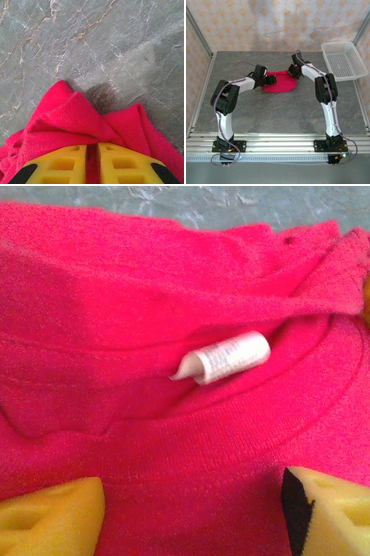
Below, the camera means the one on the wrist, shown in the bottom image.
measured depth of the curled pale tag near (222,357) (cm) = 10.8
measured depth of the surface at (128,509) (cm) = 9.3
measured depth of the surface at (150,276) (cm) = 11.8
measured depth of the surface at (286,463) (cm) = 10.8
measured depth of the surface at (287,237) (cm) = 15.7
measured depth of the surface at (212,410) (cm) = 10.7
